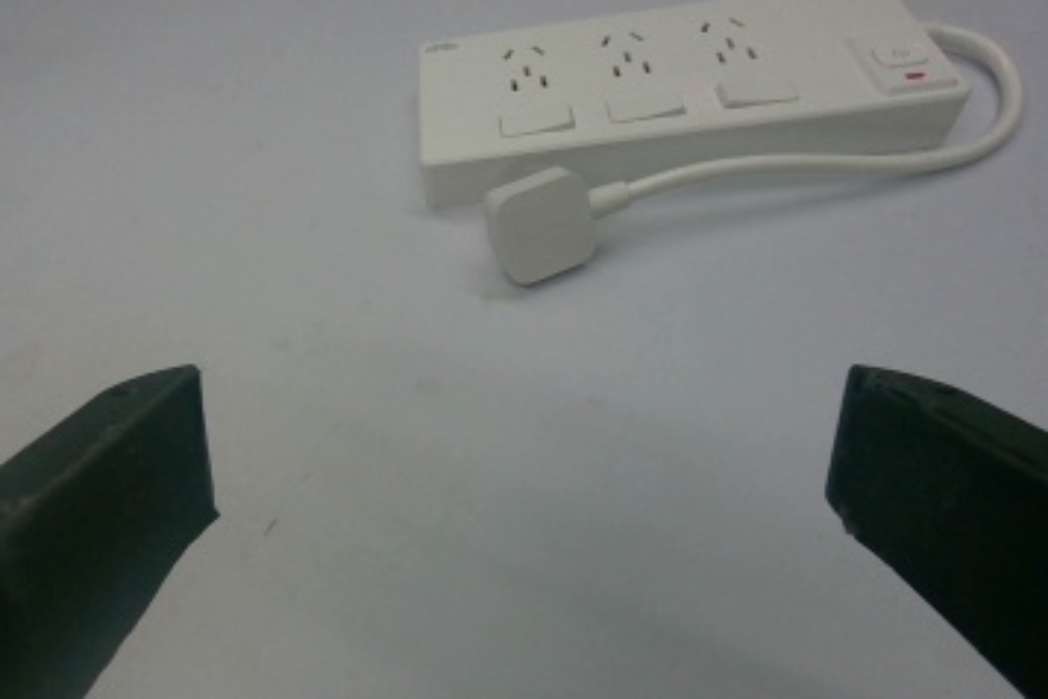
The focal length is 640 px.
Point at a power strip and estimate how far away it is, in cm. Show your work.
Position in the image: (620, 98)
Edge pixels: (422, 122), (946, 58)
Size in the image = √((946 − 422)² + (122 − 58)²) = 528 px
True size ≈ 20.8 cm
Depth = focal length × true size / size in the image = 640 × 20.8 / 528 = 25.2 cm
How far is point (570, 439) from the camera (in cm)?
20.8
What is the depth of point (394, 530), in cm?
19.9
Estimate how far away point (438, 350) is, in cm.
23.4
